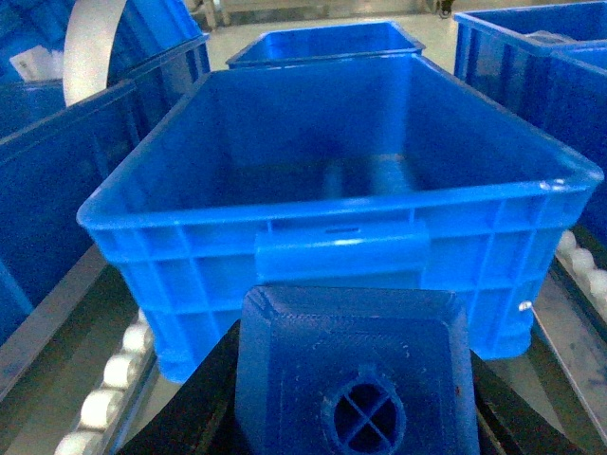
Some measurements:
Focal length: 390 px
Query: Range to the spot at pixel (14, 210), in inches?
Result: It's 14.4 inches away.
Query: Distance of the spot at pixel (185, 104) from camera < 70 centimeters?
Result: Yes.
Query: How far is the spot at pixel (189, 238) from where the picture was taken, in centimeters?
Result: Maybe 22.7 centimeters.
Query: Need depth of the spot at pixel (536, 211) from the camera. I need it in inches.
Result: I'd say 8.9 inches.
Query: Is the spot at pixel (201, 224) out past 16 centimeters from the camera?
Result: Yes.
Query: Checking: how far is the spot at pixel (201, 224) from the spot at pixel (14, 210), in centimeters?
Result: 26.8 centimeters
